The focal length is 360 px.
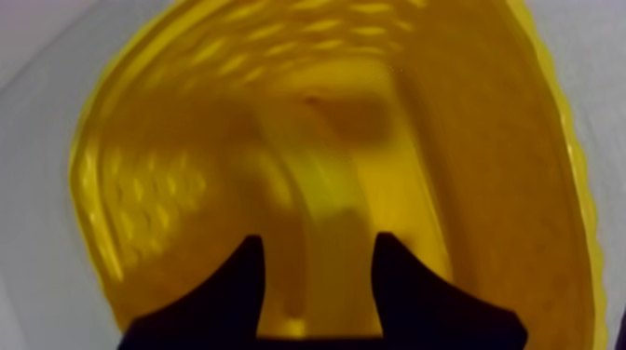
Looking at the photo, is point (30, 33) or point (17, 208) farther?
point (17, 208)

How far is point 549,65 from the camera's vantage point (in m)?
0.20

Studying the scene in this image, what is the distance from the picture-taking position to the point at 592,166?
192 mm

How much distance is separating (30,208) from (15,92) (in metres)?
0.13

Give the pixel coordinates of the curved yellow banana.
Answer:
(321, 186)

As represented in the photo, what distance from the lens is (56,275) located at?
0.926 ft

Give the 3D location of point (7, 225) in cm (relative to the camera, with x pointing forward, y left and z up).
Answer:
(29.9, 34.7, -5.5)

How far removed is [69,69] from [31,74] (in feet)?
0.23

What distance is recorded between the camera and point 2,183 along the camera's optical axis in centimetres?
29.9

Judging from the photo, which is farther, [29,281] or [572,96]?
[29,281]

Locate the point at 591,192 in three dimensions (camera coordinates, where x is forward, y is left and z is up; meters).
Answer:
(0.192, -0.191, -0.010)

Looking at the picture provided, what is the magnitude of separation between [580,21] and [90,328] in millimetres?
489

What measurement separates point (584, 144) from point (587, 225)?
0.06 m

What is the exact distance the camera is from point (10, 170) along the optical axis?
0.29m

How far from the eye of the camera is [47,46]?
27.7 cm

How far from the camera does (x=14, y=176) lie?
0.29 metres

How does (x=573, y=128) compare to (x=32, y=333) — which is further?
(x=32, y=333)

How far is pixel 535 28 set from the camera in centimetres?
19.8
